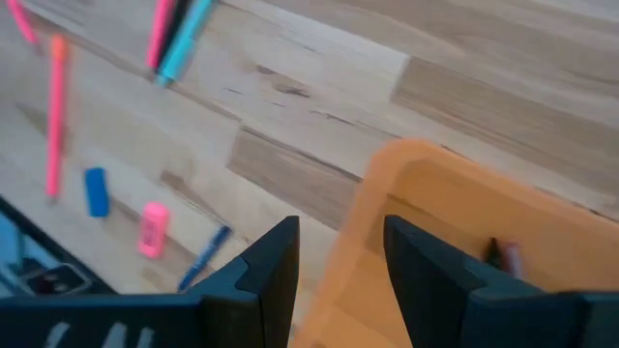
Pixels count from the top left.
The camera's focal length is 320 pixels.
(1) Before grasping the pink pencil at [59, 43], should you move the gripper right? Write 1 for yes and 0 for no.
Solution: 0
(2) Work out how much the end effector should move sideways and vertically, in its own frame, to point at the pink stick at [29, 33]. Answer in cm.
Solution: The in-plane displacement from the gripper axis to the pink stick at [29, 33] amounts to 32.4 centimetres to the left and 8.2 centimetres up.
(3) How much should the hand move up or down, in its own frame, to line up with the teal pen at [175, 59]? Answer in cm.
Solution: The up/down move of the end effector in its own frame that lines it up with the teal pen at [175, 59] is 5.5 centimetres up.
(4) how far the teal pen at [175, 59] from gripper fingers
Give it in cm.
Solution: The gap is 24.3 centimetres.
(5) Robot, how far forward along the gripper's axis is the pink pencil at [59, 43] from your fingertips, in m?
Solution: That'd be 0.253 metres.
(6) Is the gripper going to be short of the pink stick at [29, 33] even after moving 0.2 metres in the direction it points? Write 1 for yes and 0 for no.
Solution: 1
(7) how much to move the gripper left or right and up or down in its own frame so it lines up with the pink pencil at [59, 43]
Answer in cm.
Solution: It's 27.7 centimetres to the left and 7.0 centimetres up.
